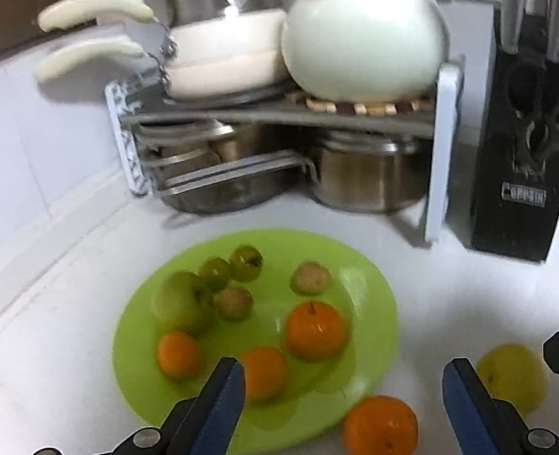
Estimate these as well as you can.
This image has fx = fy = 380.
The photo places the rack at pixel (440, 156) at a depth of 28.2 cm.
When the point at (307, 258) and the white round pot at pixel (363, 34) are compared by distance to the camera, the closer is the white round pot at pixel (363, 34).
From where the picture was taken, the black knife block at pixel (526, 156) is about 27.2 cm away.
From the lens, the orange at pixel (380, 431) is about 17.2 cm away.
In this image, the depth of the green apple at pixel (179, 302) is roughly 26.5 cm.
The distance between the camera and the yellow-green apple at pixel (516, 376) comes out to 17.2 cm.
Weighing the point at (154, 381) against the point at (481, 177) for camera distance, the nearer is the point at (154, 381).
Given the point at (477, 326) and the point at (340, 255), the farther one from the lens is the point at (340, 255).
